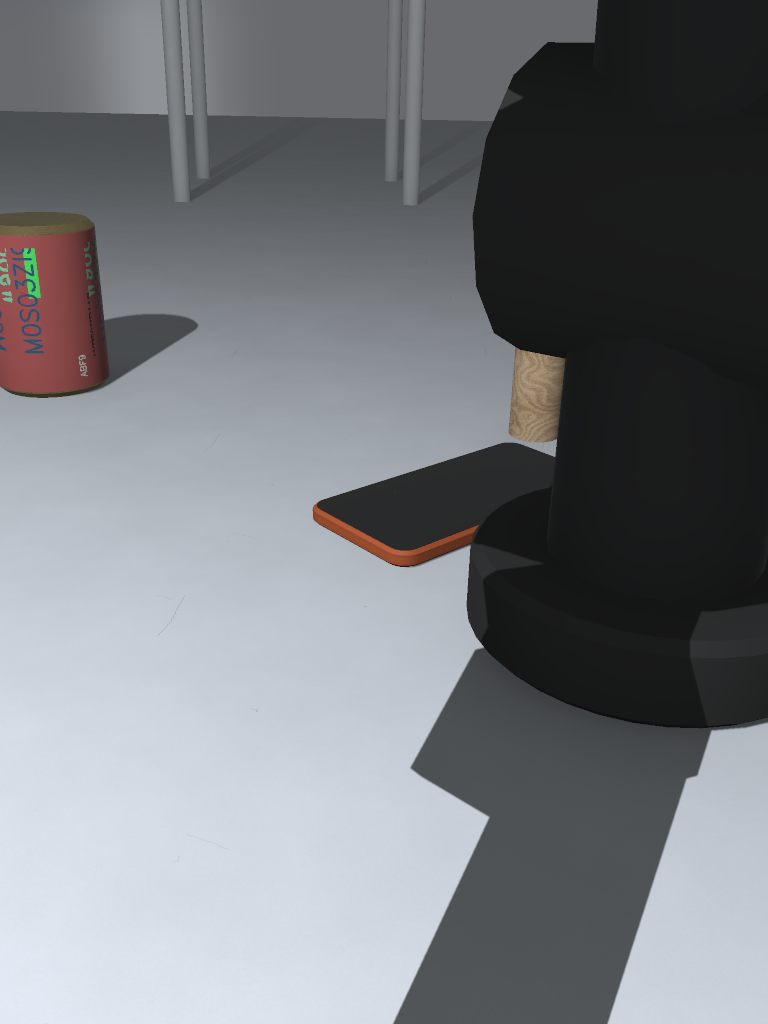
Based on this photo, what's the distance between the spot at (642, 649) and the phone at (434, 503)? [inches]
7 in

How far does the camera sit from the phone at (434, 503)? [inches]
19 in

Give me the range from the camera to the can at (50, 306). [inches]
24 in

